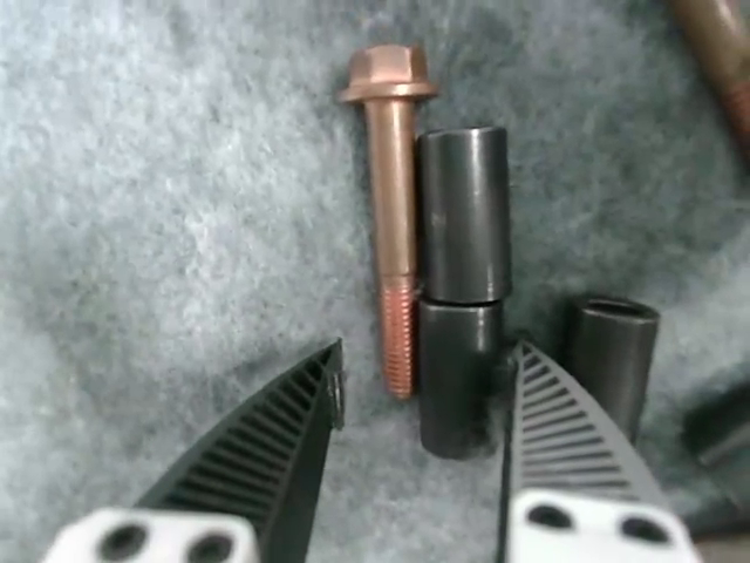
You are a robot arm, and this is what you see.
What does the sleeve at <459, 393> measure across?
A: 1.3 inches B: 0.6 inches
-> B
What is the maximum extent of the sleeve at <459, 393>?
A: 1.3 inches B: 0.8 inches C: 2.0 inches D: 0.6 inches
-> A
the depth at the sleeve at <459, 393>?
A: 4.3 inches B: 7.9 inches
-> A
